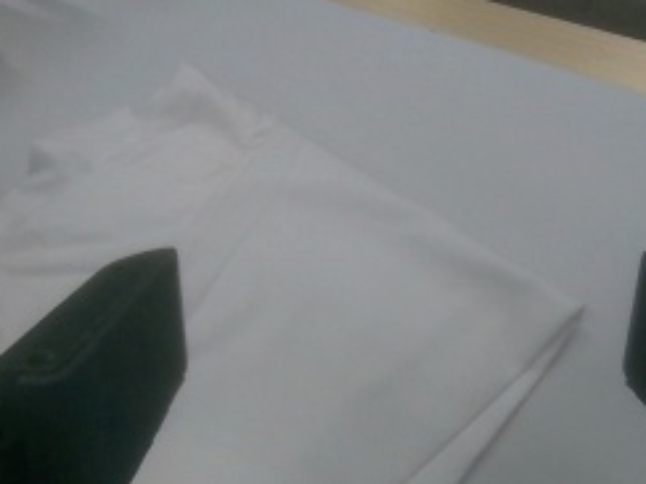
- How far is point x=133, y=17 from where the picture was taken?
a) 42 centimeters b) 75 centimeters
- a
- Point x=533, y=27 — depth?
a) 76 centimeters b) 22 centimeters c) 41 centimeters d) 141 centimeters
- c
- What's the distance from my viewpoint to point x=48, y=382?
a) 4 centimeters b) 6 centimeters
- b
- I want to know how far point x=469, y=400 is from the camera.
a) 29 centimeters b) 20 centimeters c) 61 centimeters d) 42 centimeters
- b
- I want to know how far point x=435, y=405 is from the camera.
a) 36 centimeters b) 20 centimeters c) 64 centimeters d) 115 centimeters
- b
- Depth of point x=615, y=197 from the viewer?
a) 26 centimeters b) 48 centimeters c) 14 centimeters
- a
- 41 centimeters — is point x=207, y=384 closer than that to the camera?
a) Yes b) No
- a
